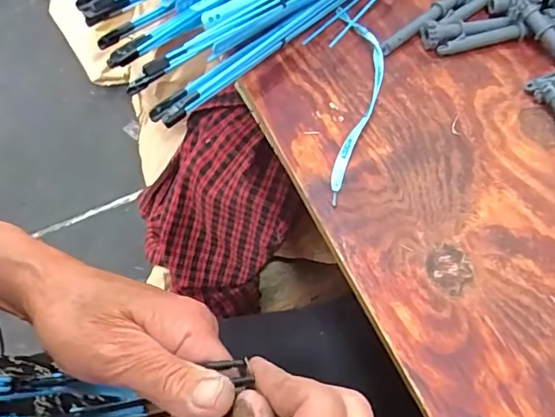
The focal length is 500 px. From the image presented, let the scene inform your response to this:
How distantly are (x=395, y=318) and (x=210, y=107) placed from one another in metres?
0.513

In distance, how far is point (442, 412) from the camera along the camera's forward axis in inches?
10.69

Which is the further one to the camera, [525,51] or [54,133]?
[54,133]

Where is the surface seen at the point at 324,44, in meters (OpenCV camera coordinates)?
(0.040, -0.138, 0.420)

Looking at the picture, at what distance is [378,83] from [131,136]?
3.832 feet

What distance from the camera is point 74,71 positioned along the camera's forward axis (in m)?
1.568

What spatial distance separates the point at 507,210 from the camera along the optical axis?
0.333 meters

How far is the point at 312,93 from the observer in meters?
0.394

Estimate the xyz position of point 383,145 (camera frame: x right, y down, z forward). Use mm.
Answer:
(78, -46, 365)

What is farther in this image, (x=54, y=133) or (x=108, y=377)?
(x=54, y=133)

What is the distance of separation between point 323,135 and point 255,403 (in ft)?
0.703

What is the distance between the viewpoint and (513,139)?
36.3 centimetres

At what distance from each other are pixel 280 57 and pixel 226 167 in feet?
0.940

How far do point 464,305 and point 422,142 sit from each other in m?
0.125

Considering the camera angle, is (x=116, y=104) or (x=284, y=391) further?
(x=116, y=104)

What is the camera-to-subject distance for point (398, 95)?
0.389 m

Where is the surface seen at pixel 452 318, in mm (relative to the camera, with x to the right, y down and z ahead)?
(106, 66, 299)

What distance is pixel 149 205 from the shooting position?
97.5 cm

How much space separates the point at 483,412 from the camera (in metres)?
0.272

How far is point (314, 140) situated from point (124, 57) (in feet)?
0.556

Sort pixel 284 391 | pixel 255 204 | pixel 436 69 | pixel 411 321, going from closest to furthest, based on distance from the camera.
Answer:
pixel 284 391
pixel 411 321
pixel 436 69
pixel 255 204

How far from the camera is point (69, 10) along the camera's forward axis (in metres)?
1.423

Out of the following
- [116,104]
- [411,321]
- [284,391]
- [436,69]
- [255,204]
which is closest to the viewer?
[284,391]
